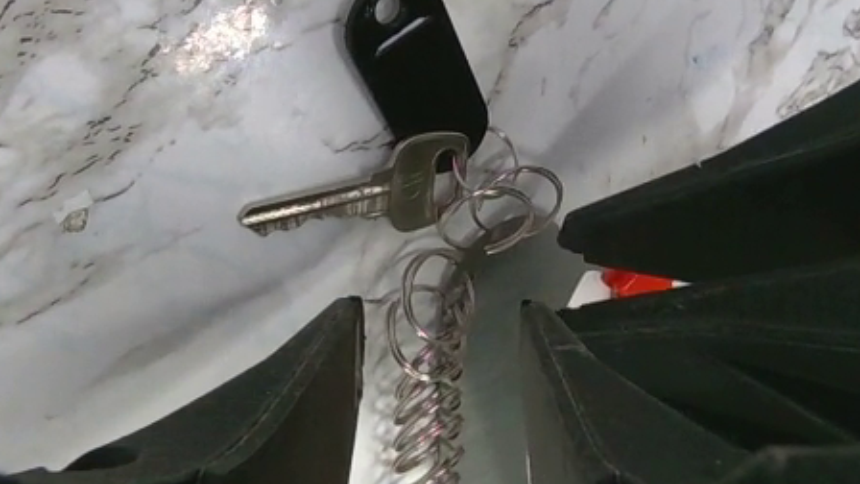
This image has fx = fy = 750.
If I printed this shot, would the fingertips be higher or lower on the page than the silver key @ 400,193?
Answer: Lower.
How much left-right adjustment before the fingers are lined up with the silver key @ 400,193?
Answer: Left by 1.0 cm.
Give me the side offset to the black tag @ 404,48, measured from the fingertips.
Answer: Left by 0.7 cm.
